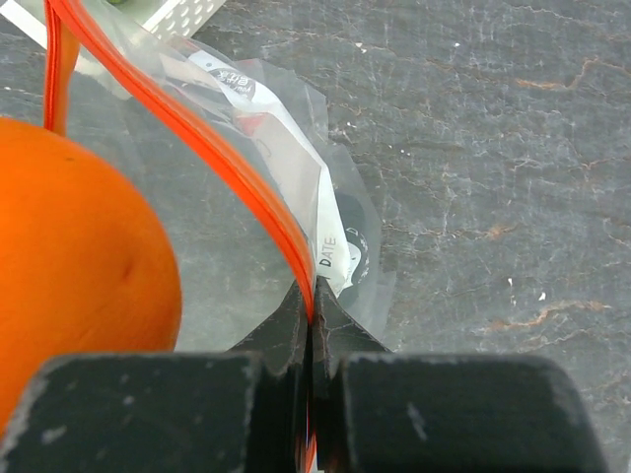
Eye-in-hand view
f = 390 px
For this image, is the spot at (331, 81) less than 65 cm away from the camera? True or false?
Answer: true
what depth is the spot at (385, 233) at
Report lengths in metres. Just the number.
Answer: 0.377
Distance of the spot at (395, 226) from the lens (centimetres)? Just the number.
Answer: 37.9
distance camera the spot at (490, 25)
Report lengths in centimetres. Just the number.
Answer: 41.0
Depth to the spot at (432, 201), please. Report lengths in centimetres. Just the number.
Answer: 39.0
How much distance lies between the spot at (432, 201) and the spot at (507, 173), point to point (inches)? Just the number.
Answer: 3.8
